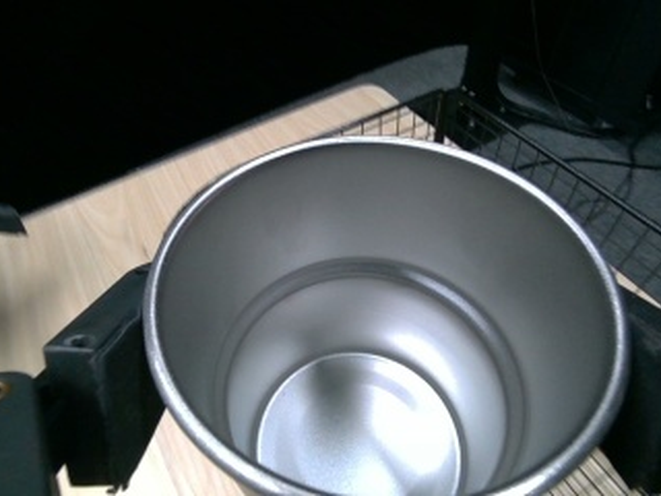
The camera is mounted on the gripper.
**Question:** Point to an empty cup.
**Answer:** (x=385, y=342)

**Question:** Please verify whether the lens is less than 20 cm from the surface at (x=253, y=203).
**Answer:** yes

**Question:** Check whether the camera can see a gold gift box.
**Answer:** no

